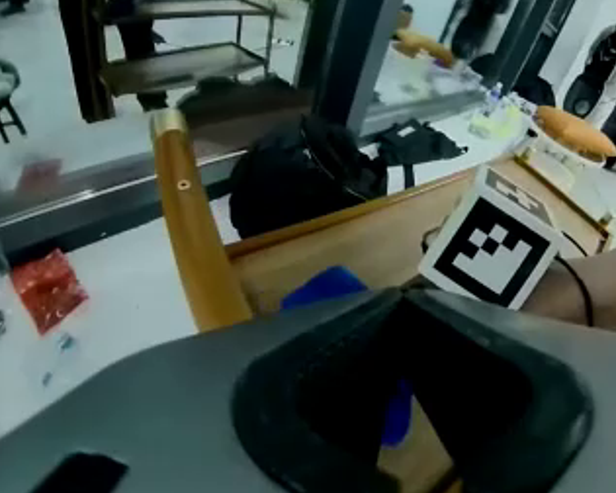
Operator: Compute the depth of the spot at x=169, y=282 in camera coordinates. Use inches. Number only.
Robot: 23.0
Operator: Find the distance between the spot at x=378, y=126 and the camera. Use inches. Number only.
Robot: 38.5
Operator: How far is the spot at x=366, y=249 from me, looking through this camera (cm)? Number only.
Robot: 35.8
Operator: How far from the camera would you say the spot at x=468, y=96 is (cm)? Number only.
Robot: 144.0
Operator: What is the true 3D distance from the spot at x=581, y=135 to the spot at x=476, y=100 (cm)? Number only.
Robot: 71.7
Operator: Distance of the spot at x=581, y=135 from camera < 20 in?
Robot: no
